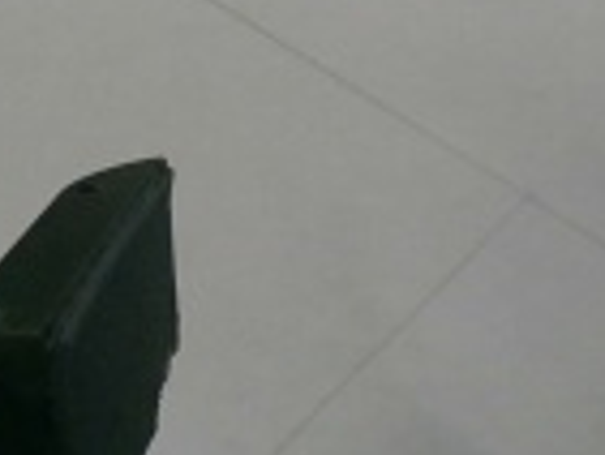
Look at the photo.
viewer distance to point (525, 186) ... 18.5 centimetres
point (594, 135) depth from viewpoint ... 19.0 centimetres
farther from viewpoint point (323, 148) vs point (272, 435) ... point (323, 148)
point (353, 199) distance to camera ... 19.1 centimetres
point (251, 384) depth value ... 17.2 centimetres
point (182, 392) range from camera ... 17.3 centimetres
